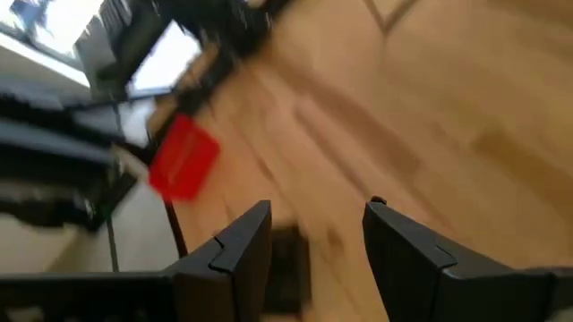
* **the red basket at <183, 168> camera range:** 55.6 cm
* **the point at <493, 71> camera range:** 34.3 cm
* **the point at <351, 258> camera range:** 36.6 cm
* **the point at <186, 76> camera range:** 74.3 cm
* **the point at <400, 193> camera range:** 35.9 cm
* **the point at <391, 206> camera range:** 36.0 cm
